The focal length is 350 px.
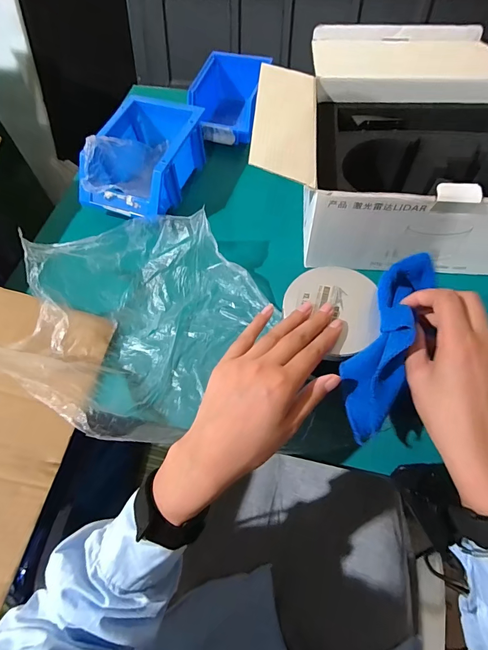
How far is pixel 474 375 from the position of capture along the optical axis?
0.828ft

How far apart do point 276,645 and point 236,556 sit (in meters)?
0.10

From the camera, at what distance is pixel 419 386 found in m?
0.28

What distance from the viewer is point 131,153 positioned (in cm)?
52.3

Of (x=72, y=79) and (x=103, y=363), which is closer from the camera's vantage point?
(x=103, y=363)

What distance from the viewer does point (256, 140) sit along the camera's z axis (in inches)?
14.47

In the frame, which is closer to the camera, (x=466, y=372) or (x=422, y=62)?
(x=466, y=372)

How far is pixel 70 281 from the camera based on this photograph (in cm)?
40.3

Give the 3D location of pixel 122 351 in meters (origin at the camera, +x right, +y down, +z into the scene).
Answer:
(-0.144, 0.032, 0.415)

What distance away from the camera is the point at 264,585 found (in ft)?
1.52

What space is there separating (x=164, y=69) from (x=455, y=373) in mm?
970

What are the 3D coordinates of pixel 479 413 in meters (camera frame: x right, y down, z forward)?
(0.171, 0.064, 0.254)

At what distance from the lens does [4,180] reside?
3.939 feet

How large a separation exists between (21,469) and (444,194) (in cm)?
48.6

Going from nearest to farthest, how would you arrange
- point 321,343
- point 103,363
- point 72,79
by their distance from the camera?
point 321,343 < point 103,363 < point 72,79

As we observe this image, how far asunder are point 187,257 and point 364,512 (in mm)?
445

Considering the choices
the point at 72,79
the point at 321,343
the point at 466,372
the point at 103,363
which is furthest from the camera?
the point at 72,79

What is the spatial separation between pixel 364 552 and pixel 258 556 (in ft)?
0.48

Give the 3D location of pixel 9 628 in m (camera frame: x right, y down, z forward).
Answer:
(-0.185, 0.239, 0.275)

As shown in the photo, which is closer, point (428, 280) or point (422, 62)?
point (428, 280)

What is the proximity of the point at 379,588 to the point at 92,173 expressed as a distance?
26.70 inches

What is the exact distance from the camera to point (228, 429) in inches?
10.42

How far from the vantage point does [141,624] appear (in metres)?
0.28
